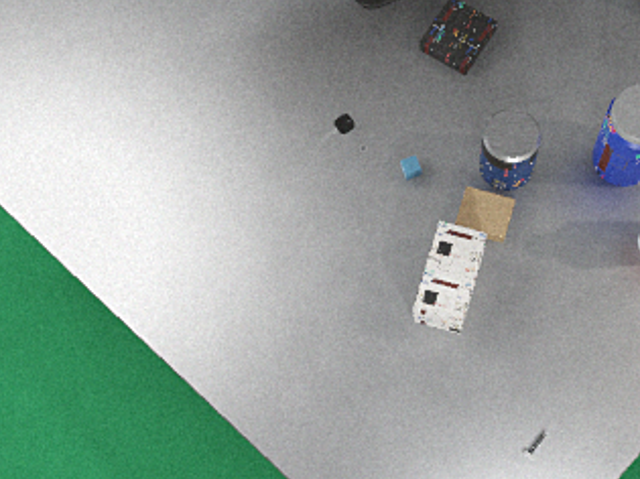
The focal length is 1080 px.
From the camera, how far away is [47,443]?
2.193 m

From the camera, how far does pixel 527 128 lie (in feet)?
4.448

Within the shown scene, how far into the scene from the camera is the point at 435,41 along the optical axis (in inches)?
59.00

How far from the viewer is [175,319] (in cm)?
143.8

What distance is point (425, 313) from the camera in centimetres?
134.6

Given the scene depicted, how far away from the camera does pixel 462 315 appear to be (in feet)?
4.349

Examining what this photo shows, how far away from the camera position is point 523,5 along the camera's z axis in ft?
5.029

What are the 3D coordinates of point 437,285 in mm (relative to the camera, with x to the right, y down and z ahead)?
(148, 57, 1341)

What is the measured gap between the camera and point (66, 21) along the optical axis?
159.4 centimetres

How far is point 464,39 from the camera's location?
1495 mm
